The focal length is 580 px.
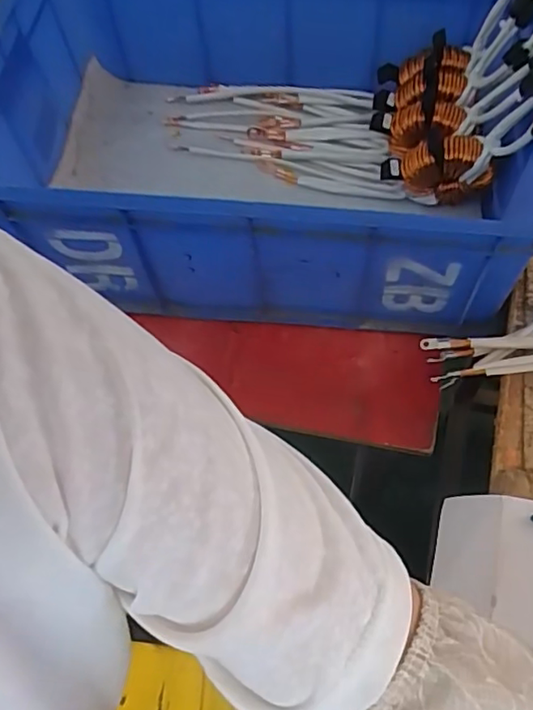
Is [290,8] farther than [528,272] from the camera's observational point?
Yes

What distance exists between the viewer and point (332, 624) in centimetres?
19.3

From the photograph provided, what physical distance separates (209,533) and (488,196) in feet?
2.241

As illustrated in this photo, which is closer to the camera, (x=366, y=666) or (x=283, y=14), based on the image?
(x=366, y=666)

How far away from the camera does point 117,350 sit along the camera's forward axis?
0.572ft

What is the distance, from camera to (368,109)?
2.815ft

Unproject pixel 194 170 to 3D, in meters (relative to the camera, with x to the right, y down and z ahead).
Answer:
(-0.098, -0.263, 0.872)

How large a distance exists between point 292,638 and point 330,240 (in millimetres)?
451

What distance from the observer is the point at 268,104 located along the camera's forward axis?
2.898 feet

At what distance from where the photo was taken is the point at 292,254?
2.027 ft

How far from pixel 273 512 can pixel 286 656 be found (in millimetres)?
51

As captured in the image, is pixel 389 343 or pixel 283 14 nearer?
pixel 389 343

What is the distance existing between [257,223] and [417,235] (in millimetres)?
153

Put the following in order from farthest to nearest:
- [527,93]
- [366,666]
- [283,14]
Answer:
[283,14]
[527,93]
[366,666]

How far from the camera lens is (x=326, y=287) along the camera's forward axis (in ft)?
2.173

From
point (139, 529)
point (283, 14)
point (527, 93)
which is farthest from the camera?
point (283, 14)

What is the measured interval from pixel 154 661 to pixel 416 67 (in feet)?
2.429

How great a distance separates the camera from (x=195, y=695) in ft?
1.433

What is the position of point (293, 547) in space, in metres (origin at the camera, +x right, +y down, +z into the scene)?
(0.010, 0.066, 0.195)

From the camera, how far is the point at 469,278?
613 mm

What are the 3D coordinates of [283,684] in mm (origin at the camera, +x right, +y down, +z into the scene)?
(6, 118, 200)

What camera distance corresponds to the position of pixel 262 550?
0.616 ft
